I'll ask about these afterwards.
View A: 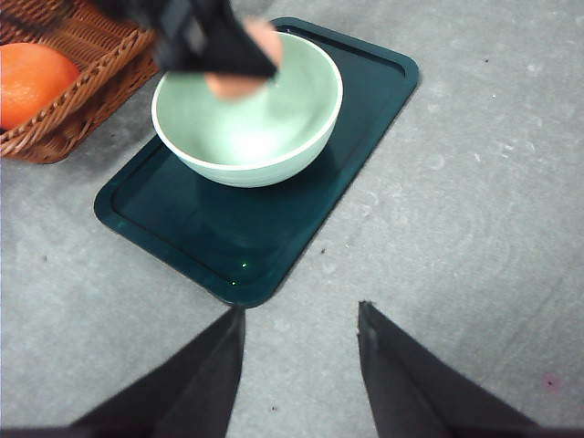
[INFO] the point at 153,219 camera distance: 0.315 meters
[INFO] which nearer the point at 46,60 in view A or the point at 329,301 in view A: The point at 329,301 in view A
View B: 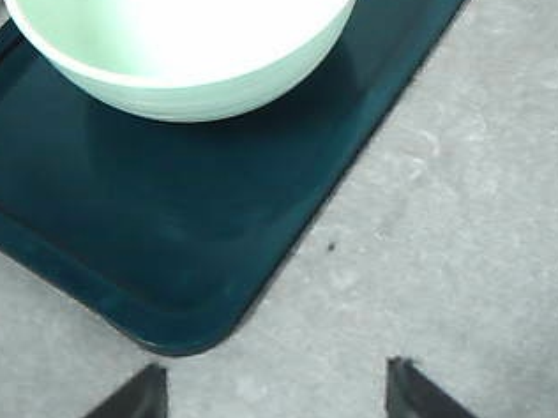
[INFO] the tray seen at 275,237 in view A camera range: 0.300 meters
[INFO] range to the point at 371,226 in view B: 0.298 meters
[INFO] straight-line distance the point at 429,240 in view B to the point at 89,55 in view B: 0.148 meters
